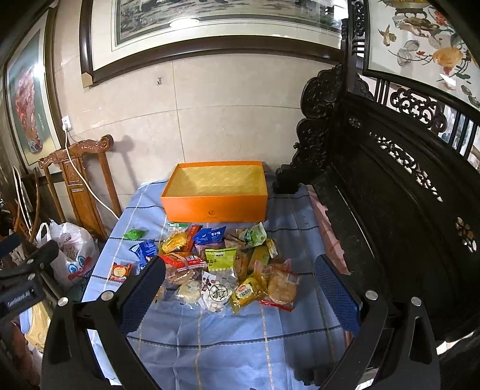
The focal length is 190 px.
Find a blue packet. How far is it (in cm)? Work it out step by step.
Location: (205, 236)
Opposite edges: (193, 237), (223, 234)
Size in the image = sqrt((223 - 193)^2 + (237 - 234)^2) = 30 px
True size: about 8.2 cm
Distance from the camera = focal length * true size / size in the image = 190 * 8.2 / 30 = 51.9 cm
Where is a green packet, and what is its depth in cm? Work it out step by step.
Location: (219, 259)
Opposite edges: (206, 260), (235, 259)
Size in the image = sqrt((235 - 206)^2 + (260 - 259)^2) = 29 px
True size: about 7.3 cm
Distance from the camera = focal length * true size / size in the image = 190 * 7.3 / 29 = 47.8 cm
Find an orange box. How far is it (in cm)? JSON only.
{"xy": [197, 183], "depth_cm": 75.3}
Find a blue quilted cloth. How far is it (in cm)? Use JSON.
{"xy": [260, 348], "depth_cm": 31.5}
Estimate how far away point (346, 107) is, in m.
0.452
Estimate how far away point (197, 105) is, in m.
0.588
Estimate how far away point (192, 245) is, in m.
0.531
